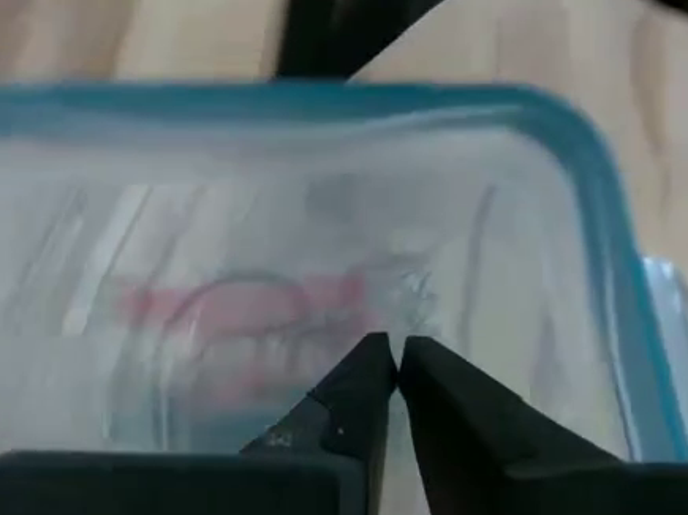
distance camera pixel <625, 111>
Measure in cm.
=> 15
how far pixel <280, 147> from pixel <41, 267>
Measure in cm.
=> 7
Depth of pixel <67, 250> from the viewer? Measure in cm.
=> 13
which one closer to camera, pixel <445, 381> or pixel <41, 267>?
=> pixel <445, 381>
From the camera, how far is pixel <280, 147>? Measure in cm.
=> 15
